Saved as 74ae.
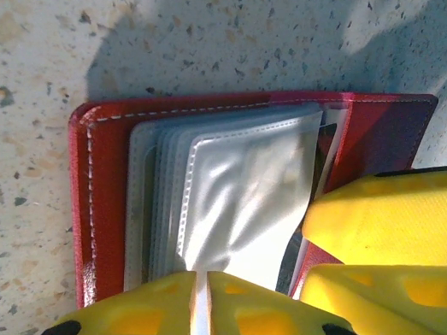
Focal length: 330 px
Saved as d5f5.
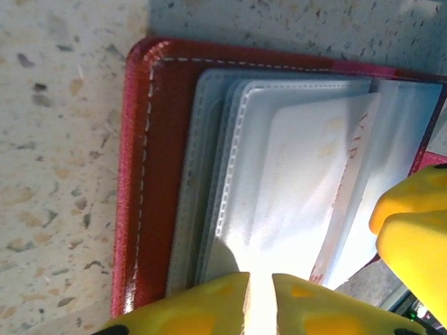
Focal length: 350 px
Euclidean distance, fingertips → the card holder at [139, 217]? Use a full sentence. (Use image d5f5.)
The gap from the gripper tips to the card holder at [139, 217] is around 1.7 inches.

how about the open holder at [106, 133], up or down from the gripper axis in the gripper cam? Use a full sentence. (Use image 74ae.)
In the camera picture, the jaws need to travel toward the open holder at [106, 133] by going up.

